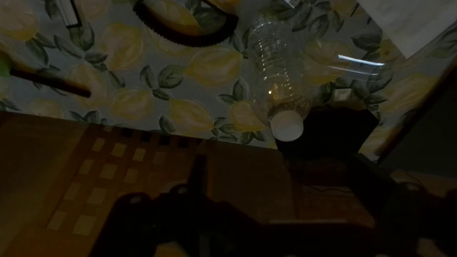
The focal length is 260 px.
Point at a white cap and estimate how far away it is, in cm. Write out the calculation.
Location: (286, 122)
Edge pixels: (284, 110), (289, 141)
Span in pixels = sqrt((289 - 284)**2 + (141 - 110)**2) = 31 px
True span ~ 2.7 cm
Depth = focal length * true span / span in pixels = 260 * 2.7 / 31 = 22.6 cm
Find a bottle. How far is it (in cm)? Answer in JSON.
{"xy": [281, 102], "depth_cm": 23.1}
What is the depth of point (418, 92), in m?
0.418
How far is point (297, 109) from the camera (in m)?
0.232
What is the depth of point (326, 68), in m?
0.394
